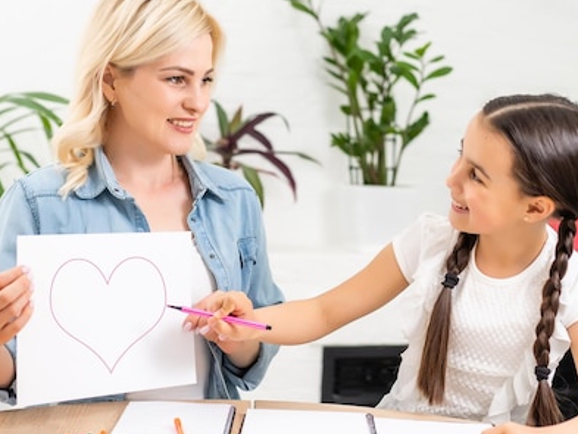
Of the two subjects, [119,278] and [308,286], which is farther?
[308,286]

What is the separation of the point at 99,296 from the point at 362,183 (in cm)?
161

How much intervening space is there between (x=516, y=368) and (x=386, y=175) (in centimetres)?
128

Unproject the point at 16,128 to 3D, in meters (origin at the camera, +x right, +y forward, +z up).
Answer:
(-0.81, 2.52, 0.26)

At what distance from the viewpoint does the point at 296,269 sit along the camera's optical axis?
2.52m

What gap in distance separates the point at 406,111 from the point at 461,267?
54.5 inches

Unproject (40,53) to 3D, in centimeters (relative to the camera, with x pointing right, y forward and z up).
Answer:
(-74, 252, 48)

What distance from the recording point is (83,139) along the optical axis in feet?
4.92

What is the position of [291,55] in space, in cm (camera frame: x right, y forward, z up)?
(1, 274, 51)

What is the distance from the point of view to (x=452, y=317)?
1.51m

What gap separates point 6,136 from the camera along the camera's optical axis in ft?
7.51

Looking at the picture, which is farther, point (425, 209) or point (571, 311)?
point (425, 209)

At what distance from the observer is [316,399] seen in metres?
2.59

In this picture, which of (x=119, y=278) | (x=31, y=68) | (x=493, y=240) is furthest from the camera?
(x=31, y=68)

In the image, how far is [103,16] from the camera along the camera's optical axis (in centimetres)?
148

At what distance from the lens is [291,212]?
280 cm

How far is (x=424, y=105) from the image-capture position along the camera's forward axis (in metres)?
2.86

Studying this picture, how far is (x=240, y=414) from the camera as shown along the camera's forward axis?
4.16 feet

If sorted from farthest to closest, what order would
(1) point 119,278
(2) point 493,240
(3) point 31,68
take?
(3) point 31,68 > (2) point 493,240 > (1) point 119,278

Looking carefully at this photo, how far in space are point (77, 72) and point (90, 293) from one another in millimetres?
488

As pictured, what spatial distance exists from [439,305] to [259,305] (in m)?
0.36

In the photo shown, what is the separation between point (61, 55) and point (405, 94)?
3.62 ft

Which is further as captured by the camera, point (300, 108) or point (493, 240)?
point (300, 108)
